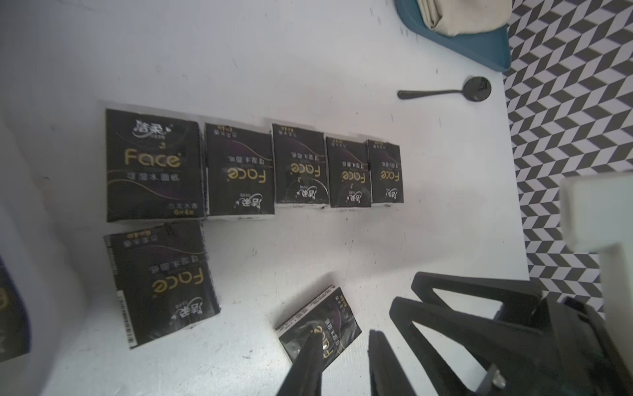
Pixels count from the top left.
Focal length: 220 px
Q1. Distance, please: fingertips to the loose packet at <320, 322>. (Unit: inches)
A1. 4.0 inches.

